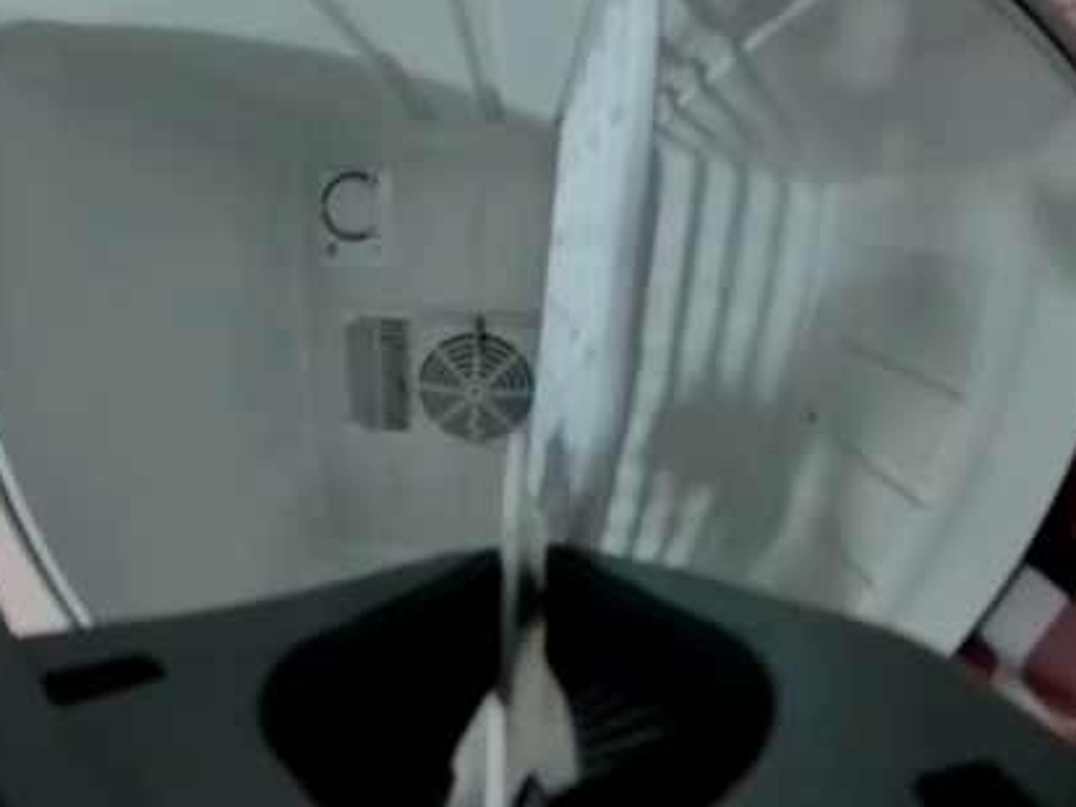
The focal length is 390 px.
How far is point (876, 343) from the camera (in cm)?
19.4
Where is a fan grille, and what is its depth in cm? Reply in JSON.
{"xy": [474, 377], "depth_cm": 26.9}
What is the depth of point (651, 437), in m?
0.298
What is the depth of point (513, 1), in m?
0.095
